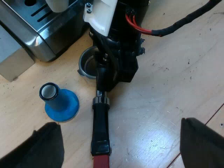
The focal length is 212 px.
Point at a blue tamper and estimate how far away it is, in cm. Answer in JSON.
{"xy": [59, 105], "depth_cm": 28.8}
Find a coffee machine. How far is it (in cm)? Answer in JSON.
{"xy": [45, 31], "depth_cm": 31.6}
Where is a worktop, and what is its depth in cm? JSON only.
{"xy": [168, 105], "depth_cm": 32.6}
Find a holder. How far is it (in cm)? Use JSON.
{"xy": [100, 119], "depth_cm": 29.5}
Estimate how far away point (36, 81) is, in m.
0.347
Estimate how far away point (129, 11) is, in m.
0.225
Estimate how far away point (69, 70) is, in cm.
35.2
